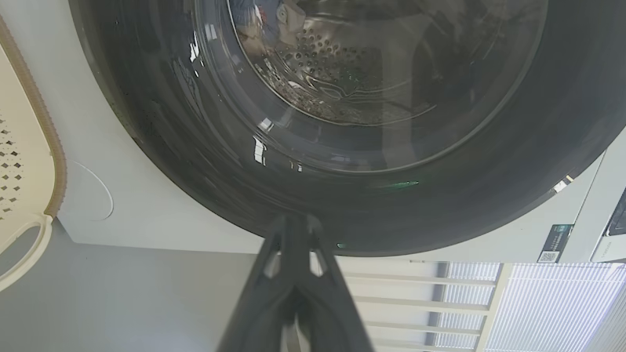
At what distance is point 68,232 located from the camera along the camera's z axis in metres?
0.549

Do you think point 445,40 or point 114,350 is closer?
point 445,40

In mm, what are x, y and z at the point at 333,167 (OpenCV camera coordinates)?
(20, -9, 390)

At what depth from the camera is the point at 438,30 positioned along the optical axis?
0.326m

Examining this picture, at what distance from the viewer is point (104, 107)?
0.399 meters

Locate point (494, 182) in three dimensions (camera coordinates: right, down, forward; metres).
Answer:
(0.166, 0.006, 0.355)

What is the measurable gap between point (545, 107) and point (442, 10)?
0.116 metres

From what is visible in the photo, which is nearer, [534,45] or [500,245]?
[534,45]

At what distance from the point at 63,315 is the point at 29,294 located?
77mm

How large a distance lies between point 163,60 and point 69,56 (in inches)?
4.92

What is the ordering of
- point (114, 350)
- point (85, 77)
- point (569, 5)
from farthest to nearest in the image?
point (114, 350) > point (85, 77) > point (569, 5)

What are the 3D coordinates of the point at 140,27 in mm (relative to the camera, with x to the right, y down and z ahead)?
(-139, -120, 300)

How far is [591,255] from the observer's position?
16.99 inches

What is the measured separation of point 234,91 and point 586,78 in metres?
0.293

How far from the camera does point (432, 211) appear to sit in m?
0.381

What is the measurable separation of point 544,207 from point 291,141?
10.49 inches

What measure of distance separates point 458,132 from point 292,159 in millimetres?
159

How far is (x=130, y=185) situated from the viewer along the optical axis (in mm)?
465

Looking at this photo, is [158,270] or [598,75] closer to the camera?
[598,75]

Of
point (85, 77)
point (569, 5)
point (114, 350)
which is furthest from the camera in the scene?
point (114, 350)

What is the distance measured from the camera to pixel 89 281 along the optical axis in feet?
2.006

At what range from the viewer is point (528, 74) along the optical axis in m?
0.311

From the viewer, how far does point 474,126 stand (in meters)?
0.347
